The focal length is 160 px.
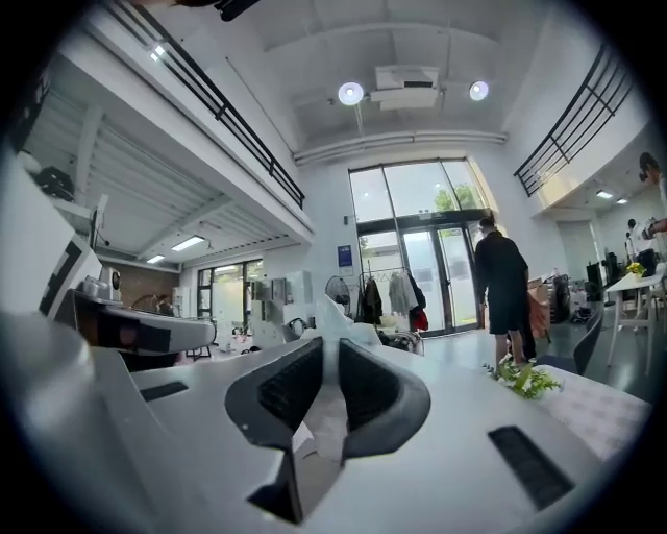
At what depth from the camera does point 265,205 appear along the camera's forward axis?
2.05 metres

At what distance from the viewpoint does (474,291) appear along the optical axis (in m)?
2.81

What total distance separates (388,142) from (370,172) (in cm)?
92.1

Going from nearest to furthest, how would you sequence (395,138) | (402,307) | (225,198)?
(225,198) < (402,307) < (395,138)

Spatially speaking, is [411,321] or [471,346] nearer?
[471,346]

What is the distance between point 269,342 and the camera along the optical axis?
300.4 centimetres

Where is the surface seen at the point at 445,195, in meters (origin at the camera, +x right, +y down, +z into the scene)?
(2.812, -1.729, 3.299)

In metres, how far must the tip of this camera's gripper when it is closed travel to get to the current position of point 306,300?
3.22

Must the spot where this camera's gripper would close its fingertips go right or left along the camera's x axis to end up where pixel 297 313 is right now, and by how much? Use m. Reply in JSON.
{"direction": "left", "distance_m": 0.708}

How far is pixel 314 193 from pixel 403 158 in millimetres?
2658

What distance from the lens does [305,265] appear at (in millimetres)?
3603

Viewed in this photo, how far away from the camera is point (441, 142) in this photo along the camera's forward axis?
311.8 centimetres

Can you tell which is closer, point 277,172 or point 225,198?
point 225,198

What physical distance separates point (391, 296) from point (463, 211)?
2757mm

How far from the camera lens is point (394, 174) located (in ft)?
12.26

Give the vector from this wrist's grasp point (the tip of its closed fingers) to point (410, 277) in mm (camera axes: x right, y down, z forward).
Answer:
(1439, 203, 2675)

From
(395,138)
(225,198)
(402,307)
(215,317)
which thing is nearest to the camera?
(225,198)

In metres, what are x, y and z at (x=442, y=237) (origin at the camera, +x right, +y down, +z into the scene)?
(2.519, -0.626, 3.211)

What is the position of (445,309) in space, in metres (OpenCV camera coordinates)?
(2.438, 0.980, 2.953)

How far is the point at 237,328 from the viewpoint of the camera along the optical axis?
4044 millimetres

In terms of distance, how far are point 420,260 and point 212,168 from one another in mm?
3874

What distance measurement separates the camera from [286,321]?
3.03 m

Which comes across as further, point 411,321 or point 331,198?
point 331,198

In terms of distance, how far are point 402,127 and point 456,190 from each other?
7.407ft

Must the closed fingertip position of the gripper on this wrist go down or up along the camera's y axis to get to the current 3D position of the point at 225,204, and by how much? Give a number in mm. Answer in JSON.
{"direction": "up", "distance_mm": 898}

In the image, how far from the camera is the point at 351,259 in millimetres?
3352

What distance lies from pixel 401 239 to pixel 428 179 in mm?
1892
